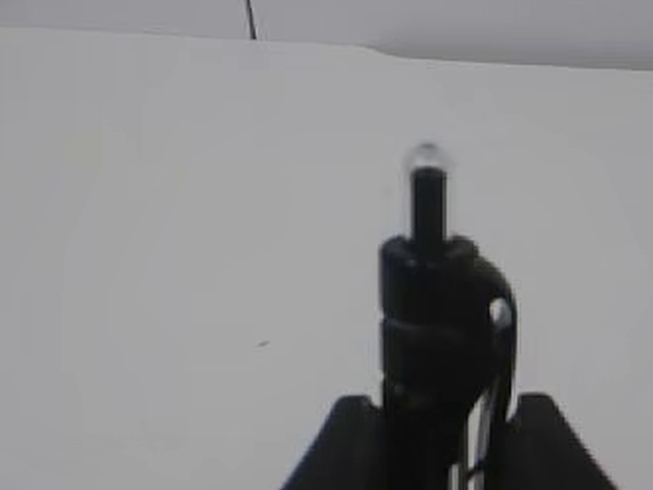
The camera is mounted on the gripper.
How far away from the viewer does point 83,276 sit? Answer: Approximately 556 mm
Say which is nearer to the lens: the black pen at 437,298 or point 349,107. Answer: The black pen at 437,298
I want to know how far point 101,260 is from the camera. Answer: Approximately 570 mm
At what distance from the camera does point 168,56 appear? Answer: Approximately 892 mm
Given point 486,402 and point 237,323, return the one farther from the camera. Answer: Point 237,323
